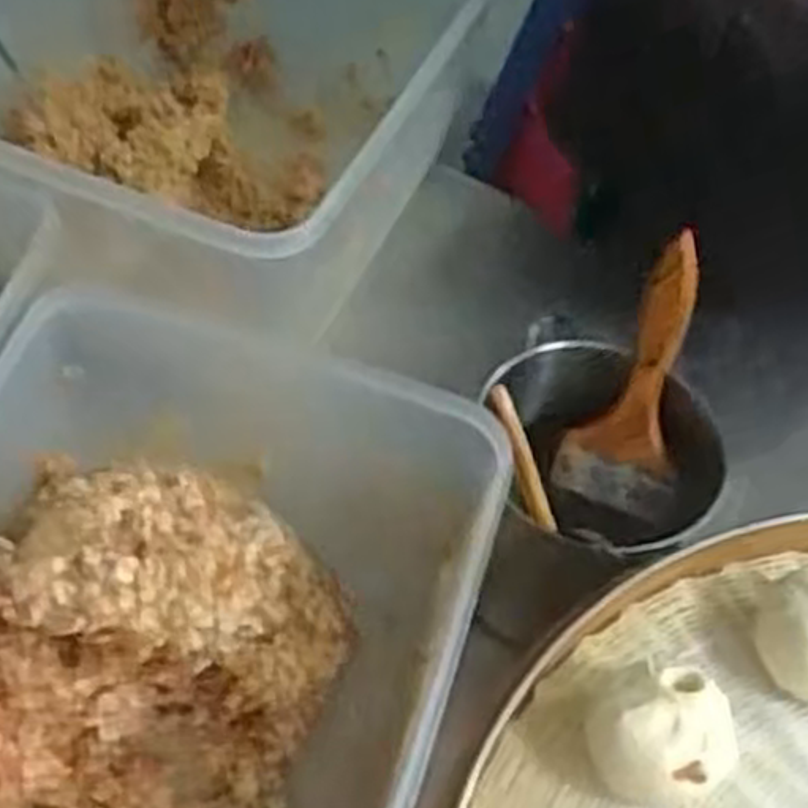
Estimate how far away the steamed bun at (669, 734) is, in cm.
49.7
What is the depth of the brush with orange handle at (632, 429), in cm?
60.9
